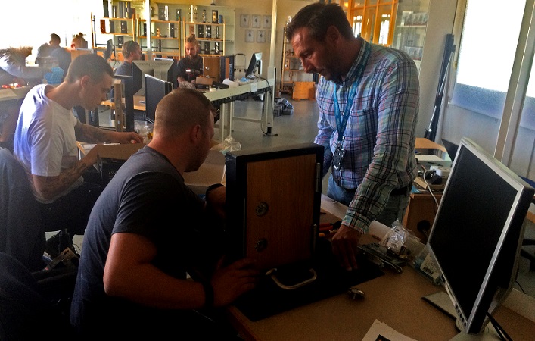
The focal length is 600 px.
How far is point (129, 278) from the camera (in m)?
1.69
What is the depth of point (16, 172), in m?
2.34
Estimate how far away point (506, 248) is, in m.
1.46
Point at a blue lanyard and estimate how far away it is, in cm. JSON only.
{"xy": [347, 109], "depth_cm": 236.3}
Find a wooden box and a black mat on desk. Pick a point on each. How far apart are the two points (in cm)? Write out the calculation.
Wooden box: pixel (274, 202), depth ≈ 183.1 cm
Black mat on desk: pixel (307, 292), depth ≈ 180.5 cm
Gap across the image ≈ 28.8 cm
Depth gap = 183.1 − 180.5 = 2.6 cm
Straight-line distance = √(gap across the image² + depth gap²) = √(28.8² + 2.6²) = 28.9 cm
